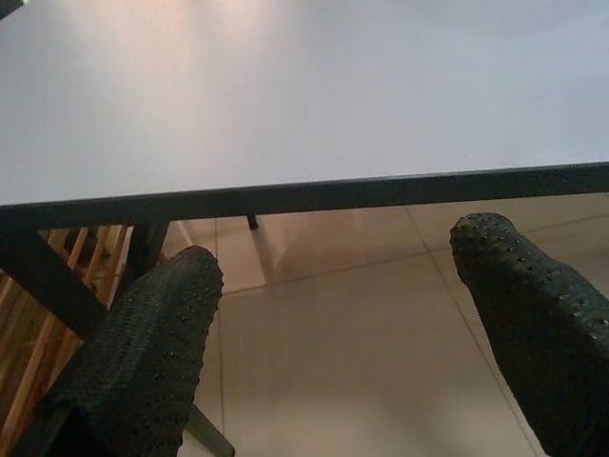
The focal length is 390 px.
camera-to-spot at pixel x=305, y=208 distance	0.17 m
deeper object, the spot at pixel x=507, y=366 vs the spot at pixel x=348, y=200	the spot at pixel x=348, y=200
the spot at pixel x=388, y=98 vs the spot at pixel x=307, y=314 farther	the spot at pixel x=307, y=314
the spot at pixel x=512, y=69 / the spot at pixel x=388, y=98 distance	0.06 m
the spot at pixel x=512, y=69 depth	0.18 m
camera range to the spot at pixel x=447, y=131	0.16 m
